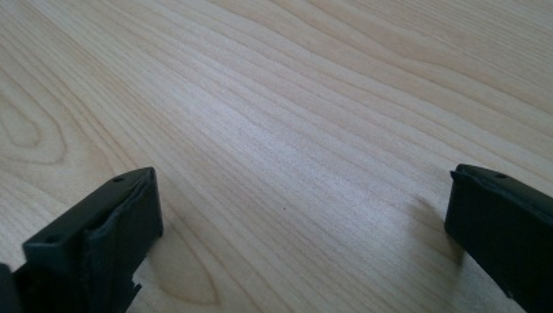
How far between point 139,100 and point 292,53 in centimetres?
6.8

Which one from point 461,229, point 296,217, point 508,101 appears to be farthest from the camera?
point 508,101

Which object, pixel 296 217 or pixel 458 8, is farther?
pixel 458 8

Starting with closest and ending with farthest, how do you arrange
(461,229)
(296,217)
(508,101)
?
(461,229) → (296,217) → (508,101)

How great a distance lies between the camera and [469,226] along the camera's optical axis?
77 mm

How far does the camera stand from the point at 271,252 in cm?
9.5

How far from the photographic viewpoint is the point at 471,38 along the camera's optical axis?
0.14m

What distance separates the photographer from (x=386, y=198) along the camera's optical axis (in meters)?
0.10

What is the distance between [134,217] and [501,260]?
0.09 meters

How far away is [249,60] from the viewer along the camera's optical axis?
0.429ft

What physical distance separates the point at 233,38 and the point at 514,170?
126 millimetres

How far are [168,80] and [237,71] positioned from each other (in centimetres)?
3.0

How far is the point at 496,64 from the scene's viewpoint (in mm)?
130

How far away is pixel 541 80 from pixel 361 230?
4.18 inches

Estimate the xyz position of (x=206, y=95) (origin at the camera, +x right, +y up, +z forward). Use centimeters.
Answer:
(-2.9, 2.5, 12.2)

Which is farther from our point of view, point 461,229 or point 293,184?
point 293,184

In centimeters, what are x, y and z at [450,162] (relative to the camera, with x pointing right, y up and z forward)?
(6.4, -0.2, 10.9)

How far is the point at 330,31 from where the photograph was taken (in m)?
0.14

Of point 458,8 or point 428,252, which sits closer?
point 428,252

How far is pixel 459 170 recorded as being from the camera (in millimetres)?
80

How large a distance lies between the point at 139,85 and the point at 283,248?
0.09 metres

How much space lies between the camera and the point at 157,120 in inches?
4.59

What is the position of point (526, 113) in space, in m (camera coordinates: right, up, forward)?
(0.101, 0.017, 0.118)
